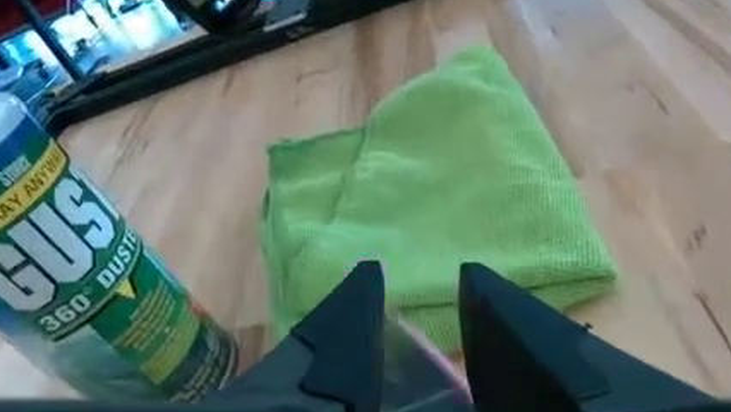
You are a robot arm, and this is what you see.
(1) Range to pixel 700,205? Answer in meters. Digits only.
Solution: 0.246
(2) Depth comparison between pixel 416,55 and pixel 498,315: which is farther?
Solution: pixel 416,55
(3) What distance is pixel 519,109 from the camera at? Answer in meters. Digits only.
Solution: 0.325
(4) Tell me whether pixel 18,38 is closer to the camera than pixel 515,289. Reply YES or NO.
Solution: NO
(5) What depth does the camera see pixel 474,71 at? Answer in meters. Digits only.
Solution: 0.362
